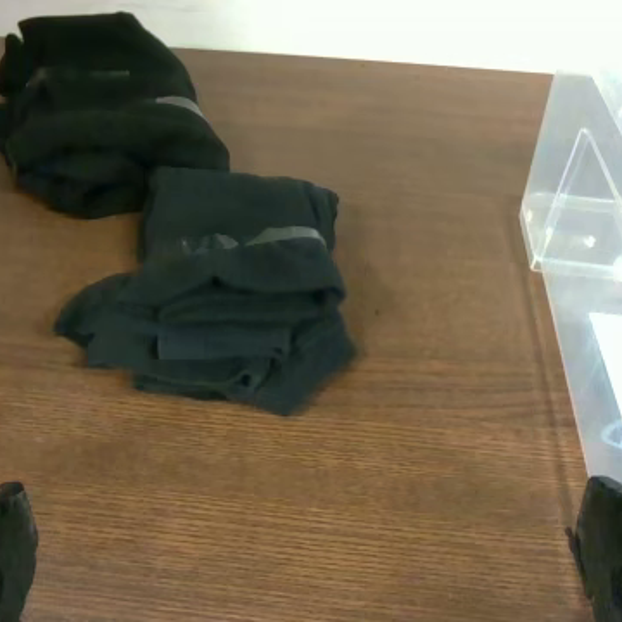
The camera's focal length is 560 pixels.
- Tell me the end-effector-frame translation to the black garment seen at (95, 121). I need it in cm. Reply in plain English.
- Should be 13.4 cm to the left, 2.6 cm up and 29.5 cm forward.
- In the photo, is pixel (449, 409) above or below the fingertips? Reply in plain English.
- Pixel (449, 409) appears above the fingertips in the photo.
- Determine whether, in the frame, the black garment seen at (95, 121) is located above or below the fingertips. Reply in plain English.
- The black garment seen at (95, 121) appears above the fingertips in the frame.
